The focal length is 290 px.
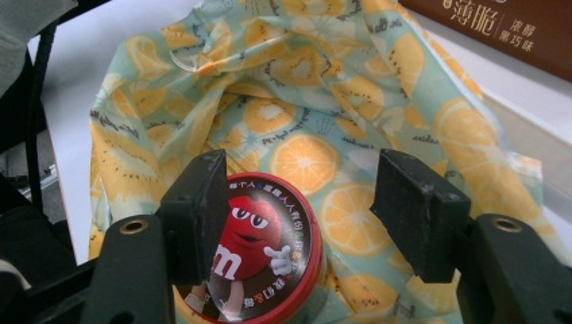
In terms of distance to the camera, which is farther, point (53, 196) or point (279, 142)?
point (53, 196)

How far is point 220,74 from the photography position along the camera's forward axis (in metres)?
0.221

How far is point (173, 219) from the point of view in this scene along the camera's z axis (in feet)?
0.226

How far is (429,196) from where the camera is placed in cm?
7.3

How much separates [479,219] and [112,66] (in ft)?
0.589

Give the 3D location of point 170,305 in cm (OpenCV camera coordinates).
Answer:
(-2.0, 2.5, 5.1)

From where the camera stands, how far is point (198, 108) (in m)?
0.214

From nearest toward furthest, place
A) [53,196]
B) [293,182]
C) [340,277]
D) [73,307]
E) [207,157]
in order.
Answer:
1. [73,307]
2. [207,157]
3. [340,277]
4. [293,182]
5. [53,196]

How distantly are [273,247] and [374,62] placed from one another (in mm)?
142

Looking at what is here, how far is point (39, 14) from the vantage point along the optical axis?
0.935 ft

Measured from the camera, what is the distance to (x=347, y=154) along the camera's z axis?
0.217 metres

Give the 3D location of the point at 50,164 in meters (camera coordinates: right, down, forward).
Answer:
(-1.001, 0.010, 1.241)

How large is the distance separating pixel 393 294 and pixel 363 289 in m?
0.016

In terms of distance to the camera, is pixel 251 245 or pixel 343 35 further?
pixel 343 35

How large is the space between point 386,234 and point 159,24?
36.3 centimetres

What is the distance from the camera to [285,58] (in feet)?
0.813

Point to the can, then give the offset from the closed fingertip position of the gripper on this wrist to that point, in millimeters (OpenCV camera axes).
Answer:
(262,249), offset (-18, 27, 1)

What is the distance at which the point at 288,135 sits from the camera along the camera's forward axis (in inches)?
9.26
